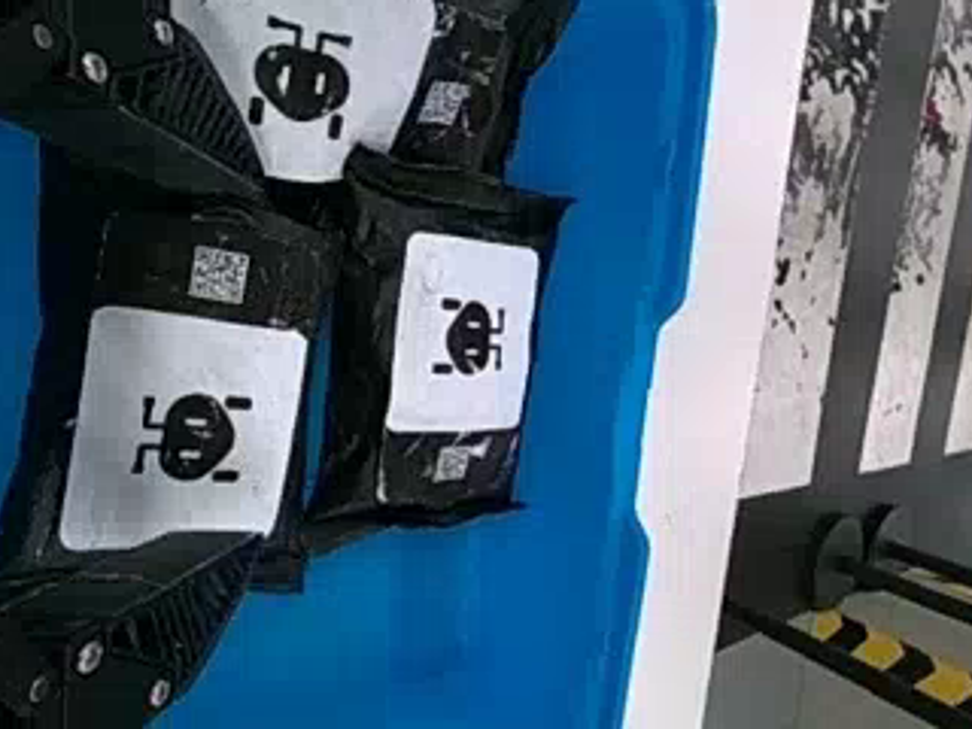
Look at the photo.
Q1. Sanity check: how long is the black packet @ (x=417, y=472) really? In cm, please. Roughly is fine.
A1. Around 12 cm, longest side.

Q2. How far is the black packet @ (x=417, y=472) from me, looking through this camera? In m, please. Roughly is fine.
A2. Somewhere near 0.23 m.

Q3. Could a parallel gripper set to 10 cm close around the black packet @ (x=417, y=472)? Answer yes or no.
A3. yes

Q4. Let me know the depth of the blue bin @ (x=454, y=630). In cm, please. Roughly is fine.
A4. Somewhere near 29 cm.

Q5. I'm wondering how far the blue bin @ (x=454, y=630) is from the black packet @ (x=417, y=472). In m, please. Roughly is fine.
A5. Approximately 0.10 m.

